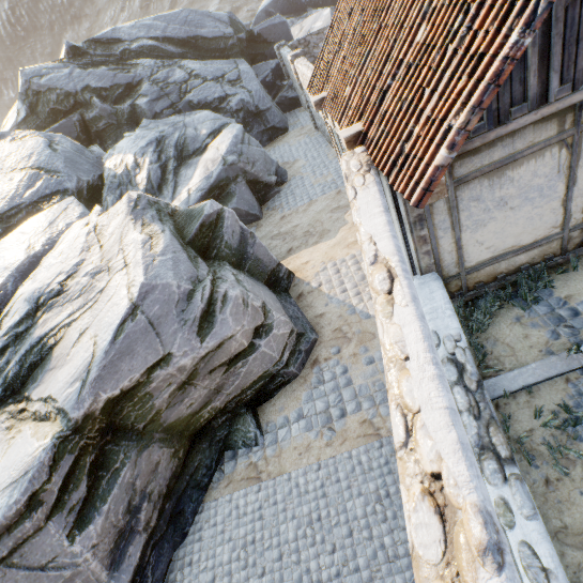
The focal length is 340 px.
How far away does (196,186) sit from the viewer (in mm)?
11292

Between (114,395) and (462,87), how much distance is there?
557 centimetres

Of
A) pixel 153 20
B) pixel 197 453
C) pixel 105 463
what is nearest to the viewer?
pixel 105 463

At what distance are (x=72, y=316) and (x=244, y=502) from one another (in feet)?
13.3

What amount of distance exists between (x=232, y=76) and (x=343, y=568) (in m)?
19.5

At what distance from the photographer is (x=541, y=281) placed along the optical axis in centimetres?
568

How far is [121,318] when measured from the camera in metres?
5.01

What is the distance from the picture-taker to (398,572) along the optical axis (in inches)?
161

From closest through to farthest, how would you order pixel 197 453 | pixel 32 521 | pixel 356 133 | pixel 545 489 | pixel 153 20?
pixel 545 489
pixel 32 521
pixel 356 133
pixel 197 453
pixel 153 20

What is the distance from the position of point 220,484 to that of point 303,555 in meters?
1.77

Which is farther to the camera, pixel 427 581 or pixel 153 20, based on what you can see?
pixel 153 20

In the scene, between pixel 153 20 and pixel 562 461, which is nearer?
pixel 562 461

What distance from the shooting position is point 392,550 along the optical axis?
13.9 feet

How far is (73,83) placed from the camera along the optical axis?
16638 millimetres

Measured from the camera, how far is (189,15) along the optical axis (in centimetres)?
1984

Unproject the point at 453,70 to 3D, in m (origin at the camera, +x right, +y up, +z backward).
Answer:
(1.80, 2.46, -3.58)

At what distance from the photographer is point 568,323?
5082 mm

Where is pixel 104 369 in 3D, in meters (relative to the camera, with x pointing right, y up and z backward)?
(-2.46, -1.02, -4.75)

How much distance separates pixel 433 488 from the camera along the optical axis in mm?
1881

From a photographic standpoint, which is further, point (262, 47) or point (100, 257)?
point (262, 47)

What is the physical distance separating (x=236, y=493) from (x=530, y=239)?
6.26 m

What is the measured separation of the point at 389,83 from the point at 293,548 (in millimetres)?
6664

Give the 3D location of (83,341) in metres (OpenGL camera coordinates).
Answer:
(-3.12, -0.74, -5.43)
